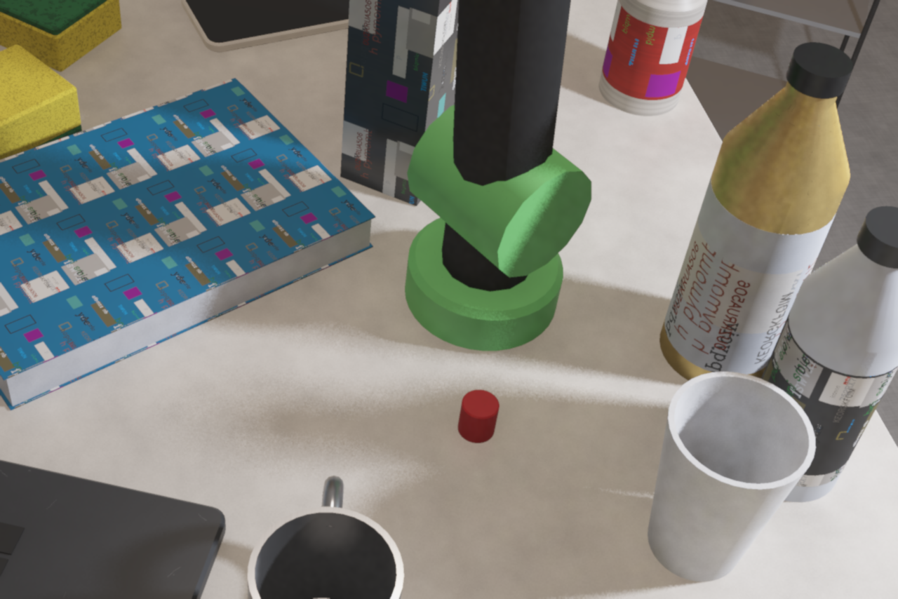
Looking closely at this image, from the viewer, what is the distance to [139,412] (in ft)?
2.36

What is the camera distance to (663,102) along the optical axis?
0.95 metres

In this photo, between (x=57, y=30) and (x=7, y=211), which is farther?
(x=57, y=30)

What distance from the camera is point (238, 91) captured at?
0.88 metres

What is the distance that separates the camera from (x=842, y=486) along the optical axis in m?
0.73

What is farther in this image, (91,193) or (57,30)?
(57,30)

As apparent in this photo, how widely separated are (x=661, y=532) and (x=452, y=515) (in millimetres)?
112

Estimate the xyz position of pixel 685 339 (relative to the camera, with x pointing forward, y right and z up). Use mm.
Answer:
(760, 140, -23)

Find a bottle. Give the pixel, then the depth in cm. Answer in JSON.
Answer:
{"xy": [761, 222], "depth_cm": 67.8}

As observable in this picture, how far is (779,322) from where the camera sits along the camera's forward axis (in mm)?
738

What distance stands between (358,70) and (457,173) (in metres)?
0.13

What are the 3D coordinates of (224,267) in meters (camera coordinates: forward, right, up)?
(0.765, -0.134, 0.019)

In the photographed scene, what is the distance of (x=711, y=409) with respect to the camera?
2.172ft

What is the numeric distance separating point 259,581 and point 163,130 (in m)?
0.37

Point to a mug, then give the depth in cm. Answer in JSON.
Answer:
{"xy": [325, 555], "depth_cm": 61.6}

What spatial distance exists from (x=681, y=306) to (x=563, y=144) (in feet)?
0.69

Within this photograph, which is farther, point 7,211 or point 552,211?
point 7,211

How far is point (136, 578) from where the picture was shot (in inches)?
24.88

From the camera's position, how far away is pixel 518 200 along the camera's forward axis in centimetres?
69.1
